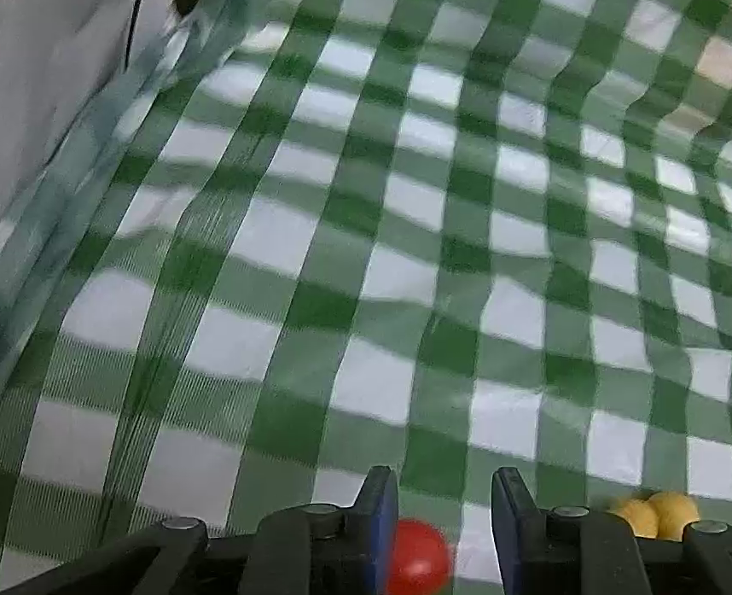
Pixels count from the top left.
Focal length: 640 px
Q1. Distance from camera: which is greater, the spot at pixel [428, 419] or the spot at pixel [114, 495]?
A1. The spot at pixel [428, 419]

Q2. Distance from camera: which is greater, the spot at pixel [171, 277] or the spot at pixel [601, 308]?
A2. The spot at pixel [601, 308]

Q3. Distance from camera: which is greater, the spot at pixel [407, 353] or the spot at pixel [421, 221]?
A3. The spot at pixel [421, 221]

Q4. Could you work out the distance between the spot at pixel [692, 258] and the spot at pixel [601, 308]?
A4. Roughly 0.103 metres

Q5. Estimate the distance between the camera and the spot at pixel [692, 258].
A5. Roughly 0.372 metres

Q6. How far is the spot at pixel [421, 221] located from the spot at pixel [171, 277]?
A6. Roughly 0.131 metres

